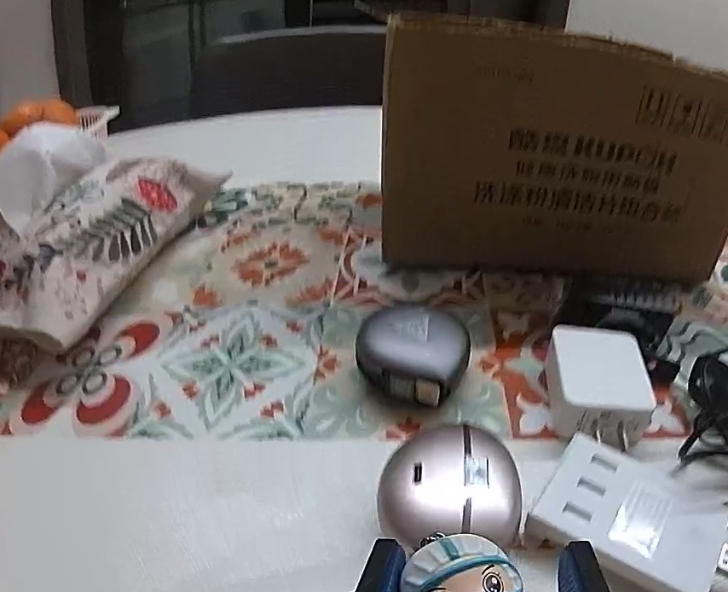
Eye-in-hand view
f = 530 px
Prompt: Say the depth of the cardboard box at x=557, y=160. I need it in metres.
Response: 0.272

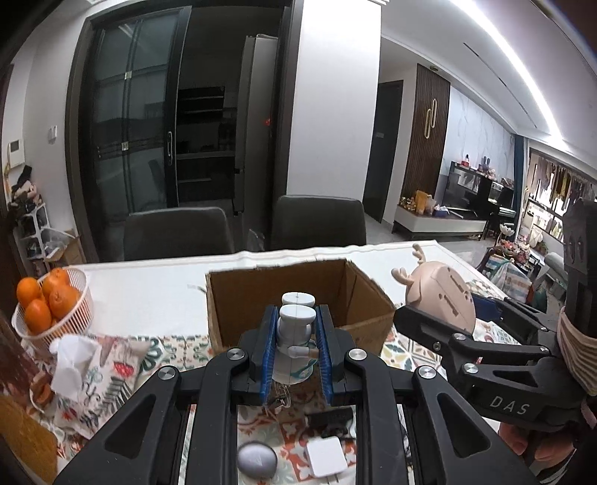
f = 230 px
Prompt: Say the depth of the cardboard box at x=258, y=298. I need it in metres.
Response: 0.353

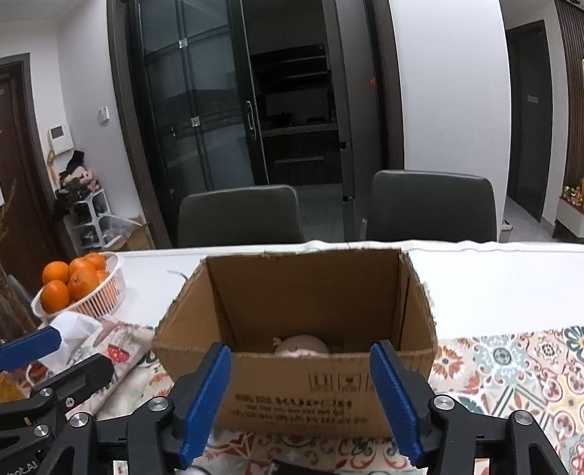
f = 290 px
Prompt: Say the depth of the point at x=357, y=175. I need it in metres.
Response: 1.608

